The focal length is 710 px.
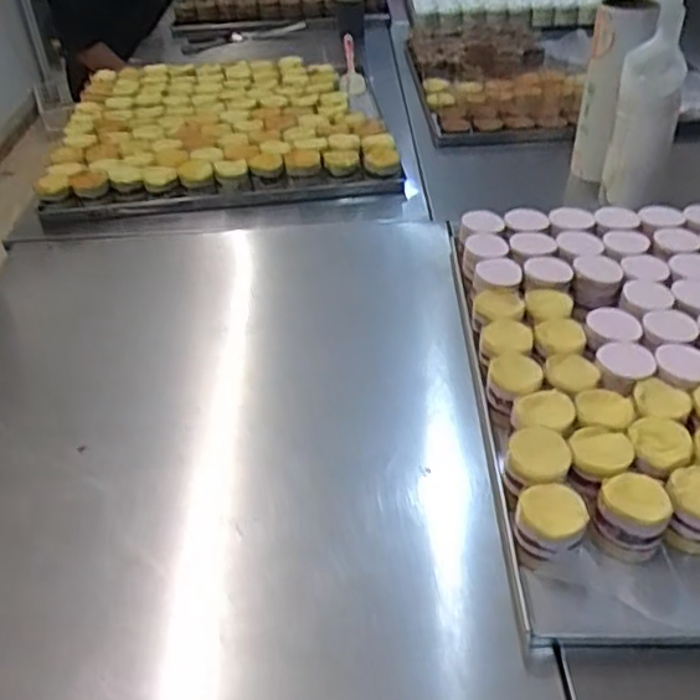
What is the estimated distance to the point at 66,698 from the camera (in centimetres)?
56.8

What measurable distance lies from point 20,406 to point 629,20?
98.1 centimetres

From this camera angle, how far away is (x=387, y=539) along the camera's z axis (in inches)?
26.66

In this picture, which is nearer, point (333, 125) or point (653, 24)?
point (653, 24)

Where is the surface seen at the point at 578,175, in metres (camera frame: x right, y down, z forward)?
(0.387, -0.295, 1.206)

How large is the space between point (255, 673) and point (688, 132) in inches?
47.61

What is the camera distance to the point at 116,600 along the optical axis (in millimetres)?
634

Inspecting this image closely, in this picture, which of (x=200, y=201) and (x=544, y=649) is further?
(x=200, y=201)

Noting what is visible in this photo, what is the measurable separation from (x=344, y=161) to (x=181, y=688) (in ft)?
2.876

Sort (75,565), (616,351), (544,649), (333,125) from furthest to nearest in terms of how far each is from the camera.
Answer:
(333,125)
(616,351)
(75,565)
(544,649)

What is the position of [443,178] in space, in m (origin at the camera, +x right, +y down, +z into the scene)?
(0.194, -0.355, 1.473)

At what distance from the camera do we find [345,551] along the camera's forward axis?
2.198 feet

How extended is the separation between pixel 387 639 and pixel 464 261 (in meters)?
0.505

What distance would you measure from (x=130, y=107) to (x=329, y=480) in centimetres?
98.8

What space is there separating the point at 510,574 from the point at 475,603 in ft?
0.132

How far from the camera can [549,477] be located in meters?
0.633

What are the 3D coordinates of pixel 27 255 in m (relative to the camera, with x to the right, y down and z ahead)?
(-0.493, -0.145, 1.091)

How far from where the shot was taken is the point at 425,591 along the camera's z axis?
62.6cm

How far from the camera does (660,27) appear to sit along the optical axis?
1004 mm

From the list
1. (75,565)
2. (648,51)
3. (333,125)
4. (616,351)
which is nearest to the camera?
(75,565)

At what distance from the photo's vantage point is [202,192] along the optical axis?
3.751 ft

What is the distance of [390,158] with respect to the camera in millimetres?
1199

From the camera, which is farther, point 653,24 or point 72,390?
point 653,24
